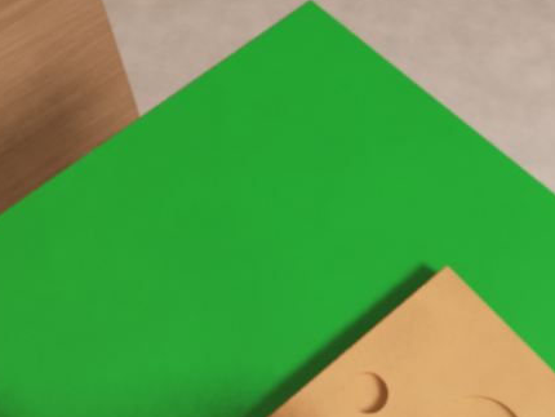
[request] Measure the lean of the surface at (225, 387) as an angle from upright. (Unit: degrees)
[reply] 90 degrees
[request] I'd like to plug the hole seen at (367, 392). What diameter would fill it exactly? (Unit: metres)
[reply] 0.017 m
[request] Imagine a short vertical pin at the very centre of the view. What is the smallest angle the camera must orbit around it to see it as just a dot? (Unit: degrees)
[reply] 28 degrees
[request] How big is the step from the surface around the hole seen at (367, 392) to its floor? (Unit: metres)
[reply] 0.004 m
